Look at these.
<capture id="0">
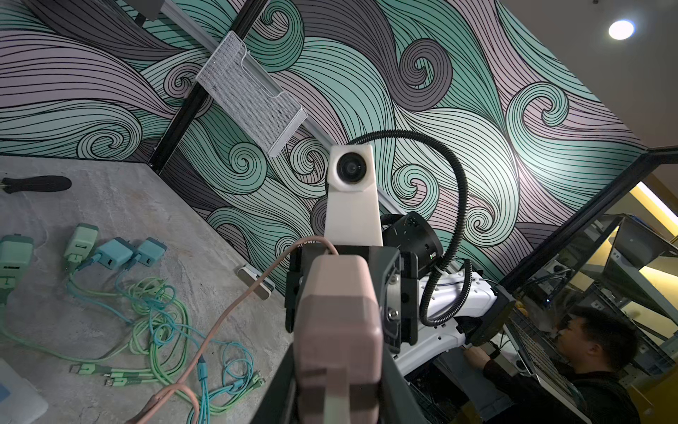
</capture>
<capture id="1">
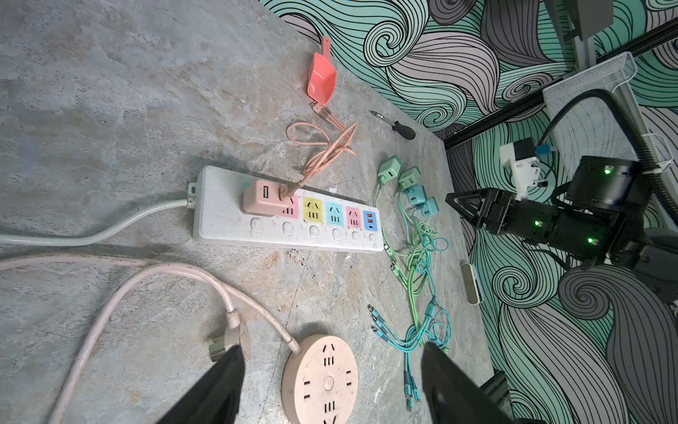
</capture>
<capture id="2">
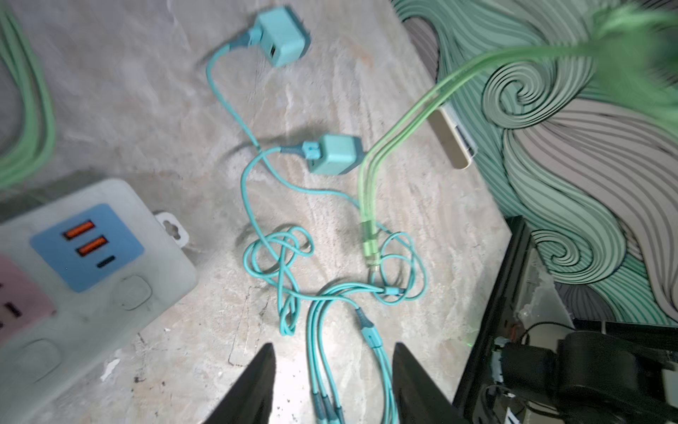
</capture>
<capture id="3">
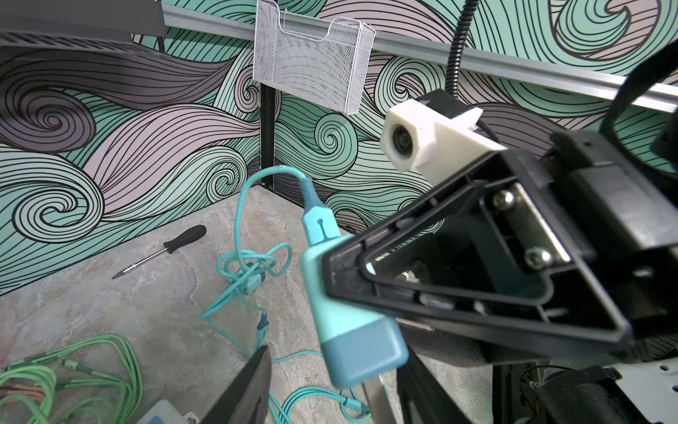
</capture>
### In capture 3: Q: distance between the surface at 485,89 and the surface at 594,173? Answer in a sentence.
The surface at 594,173 lies at a distance from the surface at 485,89 of about 476 millimetres.

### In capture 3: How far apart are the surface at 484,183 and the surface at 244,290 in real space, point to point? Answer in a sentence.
The real-world distance between the surface at 484,183 and the surface at 244,290 is approximately 440 millimetres.

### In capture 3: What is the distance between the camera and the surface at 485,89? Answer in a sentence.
The estimated depth of the surface at 485,89 from the camera is 448 millimetres.

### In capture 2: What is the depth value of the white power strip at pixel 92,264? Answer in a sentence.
The white power strip at pixel 92,264 appears at a camera distance of 127 millimetres.

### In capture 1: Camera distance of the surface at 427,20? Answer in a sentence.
Measured from the camera, the surface at 427,20 is 516 millimetres away.

